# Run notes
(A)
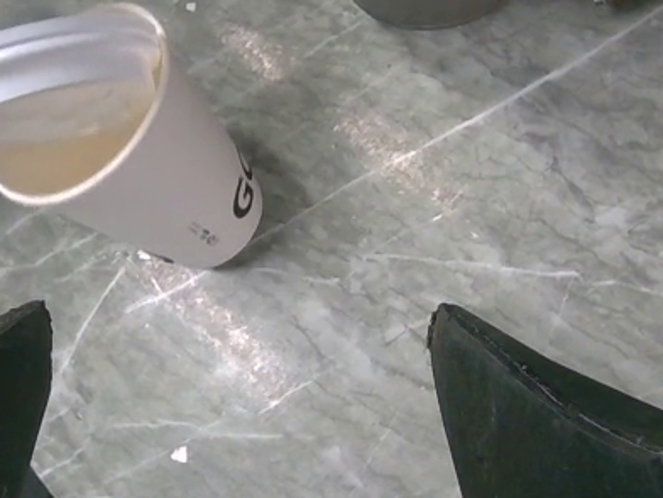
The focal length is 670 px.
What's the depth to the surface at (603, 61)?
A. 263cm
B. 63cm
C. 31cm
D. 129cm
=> C
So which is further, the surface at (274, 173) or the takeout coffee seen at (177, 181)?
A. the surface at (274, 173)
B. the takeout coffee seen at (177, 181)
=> A
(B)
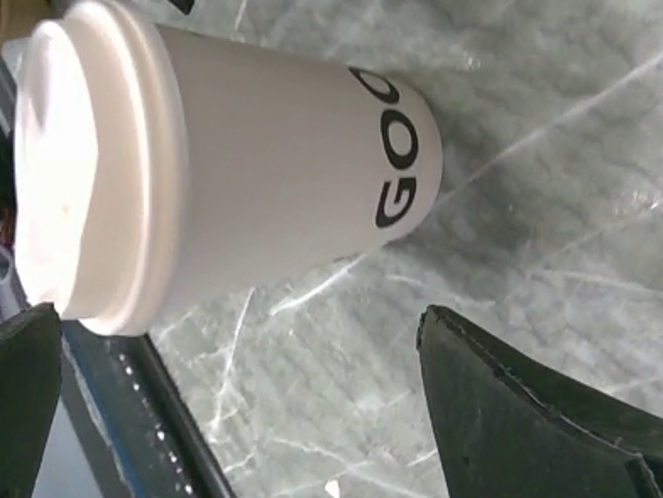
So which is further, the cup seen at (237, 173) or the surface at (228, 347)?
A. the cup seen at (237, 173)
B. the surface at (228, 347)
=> B
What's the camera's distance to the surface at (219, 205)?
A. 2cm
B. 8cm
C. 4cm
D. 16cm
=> D
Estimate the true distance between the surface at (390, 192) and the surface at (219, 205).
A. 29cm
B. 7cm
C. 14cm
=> B
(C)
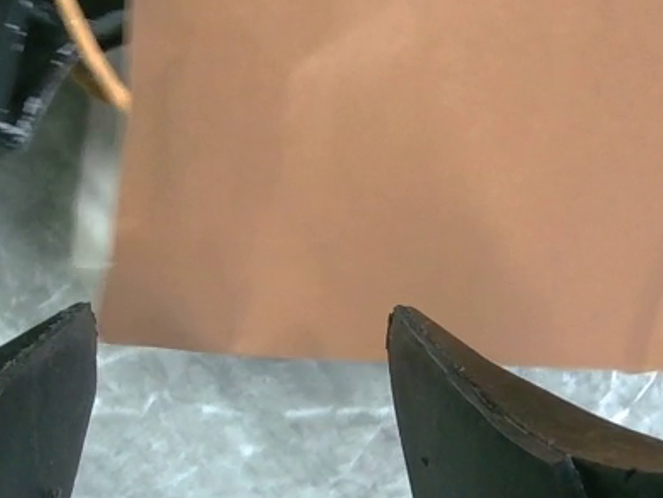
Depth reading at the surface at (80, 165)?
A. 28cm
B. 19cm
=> A
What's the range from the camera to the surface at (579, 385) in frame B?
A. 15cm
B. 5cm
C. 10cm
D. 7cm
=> C
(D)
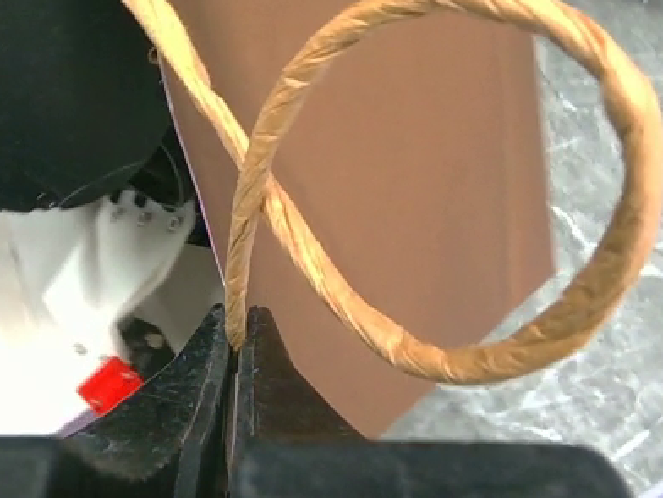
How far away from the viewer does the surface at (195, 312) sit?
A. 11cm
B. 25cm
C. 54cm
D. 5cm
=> B
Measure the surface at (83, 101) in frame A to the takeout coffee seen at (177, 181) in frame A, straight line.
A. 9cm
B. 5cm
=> B
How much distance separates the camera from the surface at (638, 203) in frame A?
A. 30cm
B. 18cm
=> A
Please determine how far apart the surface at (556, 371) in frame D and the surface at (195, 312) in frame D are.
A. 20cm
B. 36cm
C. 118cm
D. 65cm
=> B
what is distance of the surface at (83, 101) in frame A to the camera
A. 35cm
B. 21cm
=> B
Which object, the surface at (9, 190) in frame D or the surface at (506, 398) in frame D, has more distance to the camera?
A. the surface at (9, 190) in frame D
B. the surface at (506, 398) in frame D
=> B
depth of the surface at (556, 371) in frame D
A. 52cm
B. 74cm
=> A
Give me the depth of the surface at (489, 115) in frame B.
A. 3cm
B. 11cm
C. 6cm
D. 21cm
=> D
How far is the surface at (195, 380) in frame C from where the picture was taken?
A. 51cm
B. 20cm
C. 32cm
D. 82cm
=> C
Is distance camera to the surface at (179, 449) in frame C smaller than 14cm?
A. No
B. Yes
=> A
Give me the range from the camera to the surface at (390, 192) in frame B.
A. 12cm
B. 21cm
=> B
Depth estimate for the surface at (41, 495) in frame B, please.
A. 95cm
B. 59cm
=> B
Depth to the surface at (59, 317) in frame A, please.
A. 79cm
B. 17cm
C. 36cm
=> C
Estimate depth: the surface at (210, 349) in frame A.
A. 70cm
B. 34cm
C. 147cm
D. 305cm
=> B
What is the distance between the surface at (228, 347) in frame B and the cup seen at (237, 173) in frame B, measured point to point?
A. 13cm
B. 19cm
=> B
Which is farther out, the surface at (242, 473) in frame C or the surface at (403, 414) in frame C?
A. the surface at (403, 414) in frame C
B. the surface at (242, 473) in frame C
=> B
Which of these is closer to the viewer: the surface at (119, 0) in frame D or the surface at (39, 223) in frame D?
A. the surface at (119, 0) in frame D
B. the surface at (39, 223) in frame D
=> A
